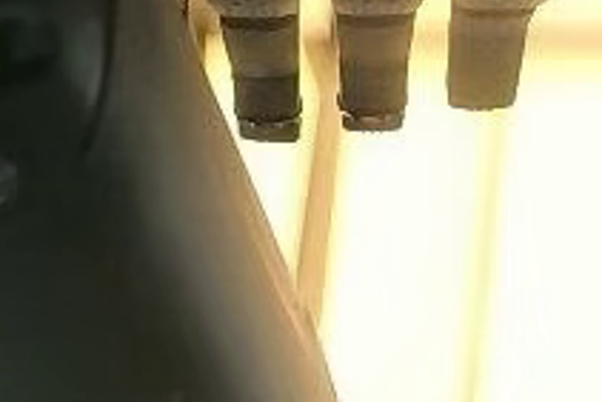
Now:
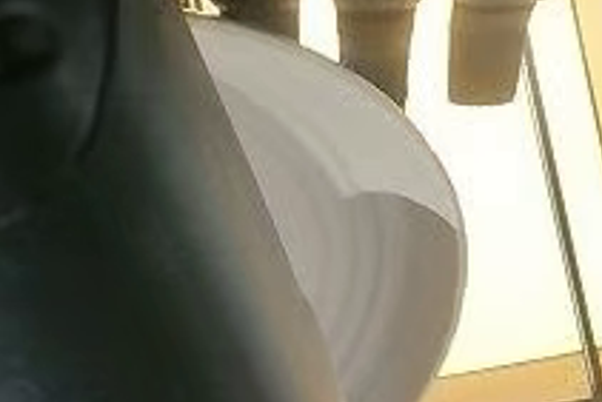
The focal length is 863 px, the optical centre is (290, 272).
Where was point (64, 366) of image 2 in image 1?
on the gripper
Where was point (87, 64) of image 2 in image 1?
on the gripper
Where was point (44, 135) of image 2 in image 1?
on the gripper
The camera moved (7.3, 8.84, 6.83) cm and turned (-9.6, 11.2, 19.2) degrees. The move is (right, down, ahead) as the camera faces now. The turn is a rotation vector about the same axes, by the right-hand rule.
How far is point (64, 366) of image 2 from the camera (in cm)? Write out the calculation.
Match in image 1: it moves with the camera, so can't triangulate
Estimated depth ≈ 6.0 cm
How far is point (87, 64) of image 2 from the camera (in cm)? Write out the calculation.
Match in image 1: it moves with the camera, so can't triangulate
Estimated depth ≈ 5.4 cm
